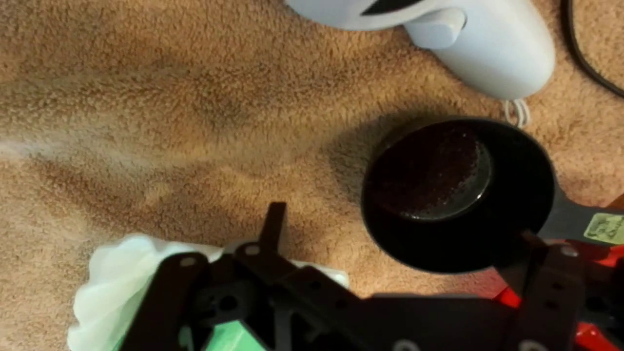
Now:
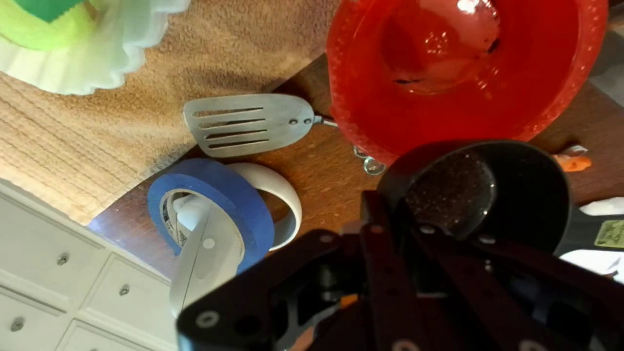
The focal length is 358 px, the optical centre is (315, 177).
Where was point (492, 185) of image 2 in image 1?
moved
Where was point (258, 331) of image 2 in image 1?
on the gripper
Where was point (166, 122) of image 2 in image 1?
out of view
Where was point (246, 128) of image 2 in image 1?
out of view
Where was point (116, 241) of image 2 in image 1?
out of view
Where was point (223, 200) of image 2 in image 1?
out of view
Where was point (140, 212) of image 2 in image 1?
out of view
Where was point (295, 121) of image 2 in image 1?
out of view
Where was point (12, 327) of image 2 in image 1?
out of view
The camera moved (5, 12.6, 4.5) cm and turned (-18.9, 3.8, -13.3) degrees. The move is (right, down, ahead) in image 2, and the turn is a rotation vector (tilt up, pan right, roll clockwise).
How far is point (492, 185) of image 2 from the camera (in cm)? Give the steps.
Match in image 1: it moved, so can't triangulate
Estimated depth ≈ 18.7 cm
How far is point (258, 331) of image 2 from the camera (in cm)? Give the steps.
Match in image 1: it moves with the camera, so can't triangulate
Estimated depth ≈ 8.6 cm
